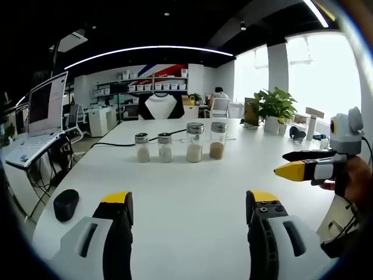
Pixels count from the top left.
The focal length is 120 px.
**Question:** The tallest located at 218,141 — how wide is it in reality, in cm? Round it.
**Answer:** It measures about 5 centimetres.

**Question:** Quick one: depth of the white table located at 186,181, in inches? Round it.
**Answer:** I'd say 12 inches.

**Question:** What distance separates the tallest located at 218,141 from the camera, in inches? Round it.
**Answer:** Somewhere near 16 inches.

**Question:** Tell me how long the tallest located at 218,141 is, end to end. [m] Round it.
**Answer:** That's around 0.13 metres.

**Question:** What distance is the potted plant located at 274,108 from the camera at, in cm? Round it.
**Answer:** 74 centimetres from the camera.

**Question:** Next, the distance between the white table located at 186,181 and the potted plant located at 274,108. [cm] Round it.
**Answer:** Just about 83 centimetres.

